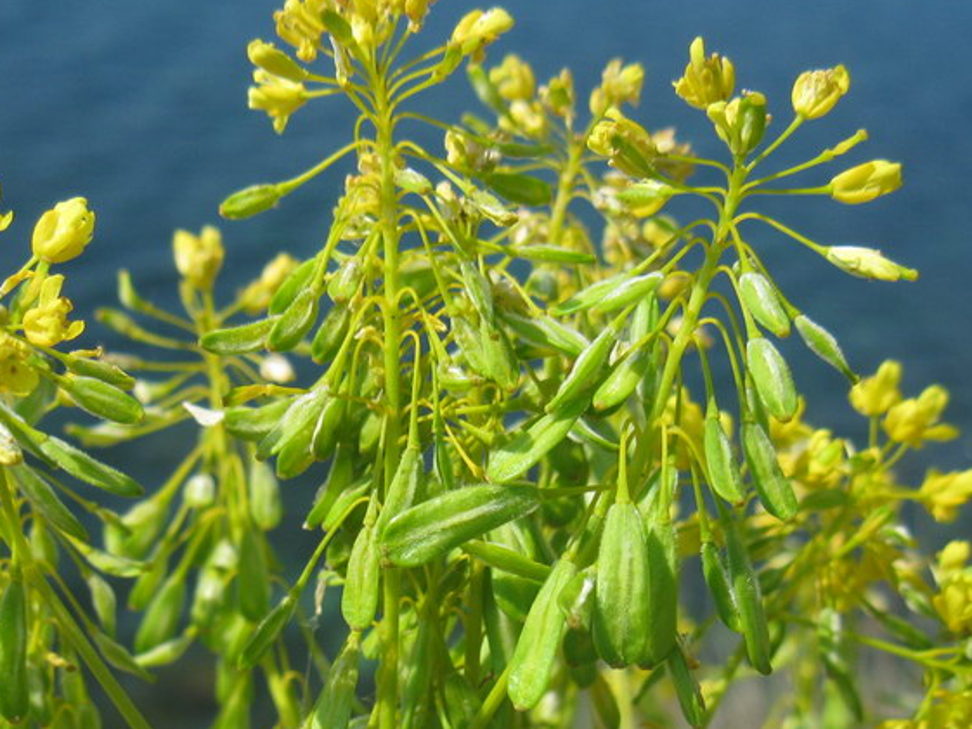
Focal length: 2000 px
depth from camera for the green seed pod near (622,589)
Approximately 145 mm
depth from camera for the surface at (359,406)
Approximately 167 mm
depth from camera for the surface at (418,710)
Approximately 166 mm
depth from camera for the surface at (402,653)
Approximately 166 mm
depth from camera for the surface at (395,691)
Approximately 167 mm
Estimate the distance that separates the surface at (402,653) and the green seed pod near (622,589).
Approximately 27 mm
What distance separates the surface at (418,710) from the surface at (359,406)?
Approximately 26 mm
